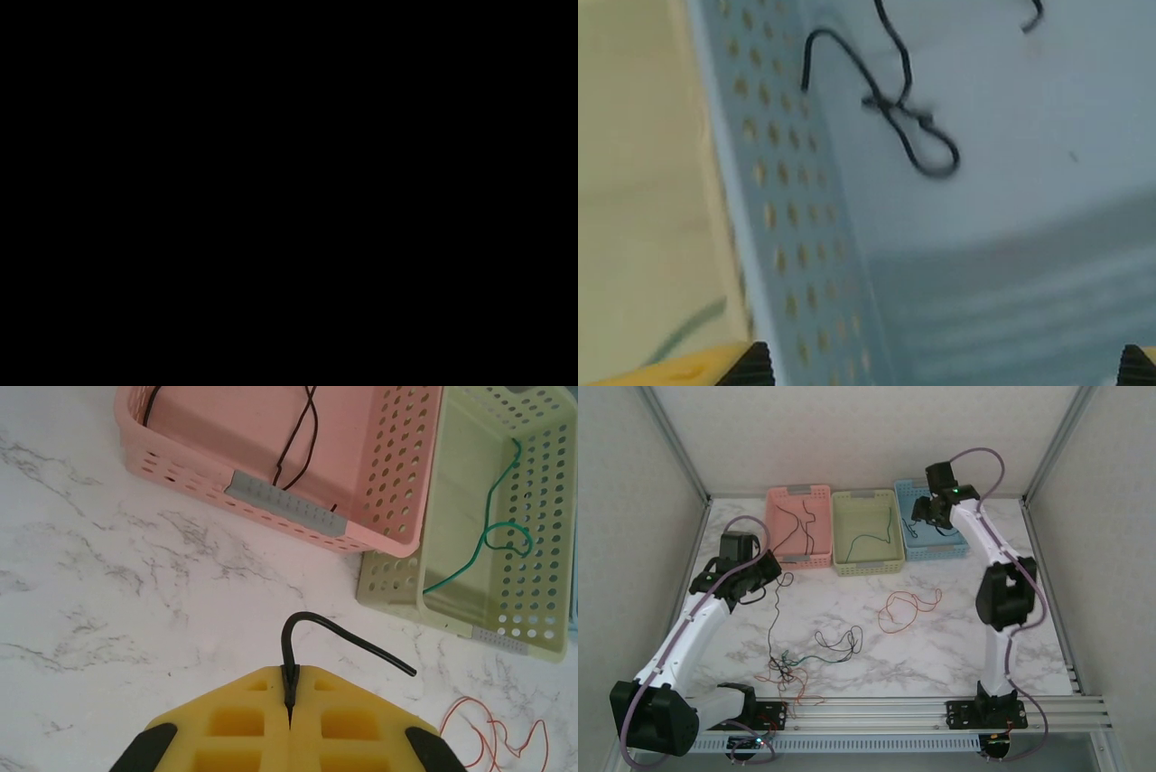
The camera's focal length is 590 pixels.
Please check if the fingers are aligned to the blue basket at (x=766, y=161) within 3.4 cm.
no
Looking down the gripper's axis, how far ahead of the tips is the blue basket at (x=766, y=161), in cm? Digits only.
10.9
